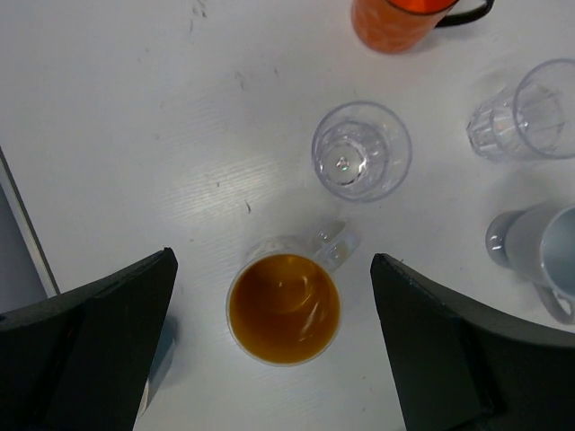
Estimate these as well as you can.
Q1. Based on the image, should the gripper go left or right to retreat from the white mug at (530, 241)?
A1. left

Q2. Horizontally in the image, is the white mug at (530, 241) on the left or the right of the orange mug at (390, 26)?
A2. right

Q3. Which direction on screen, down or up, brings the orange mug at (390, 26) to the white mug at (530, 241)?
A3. down

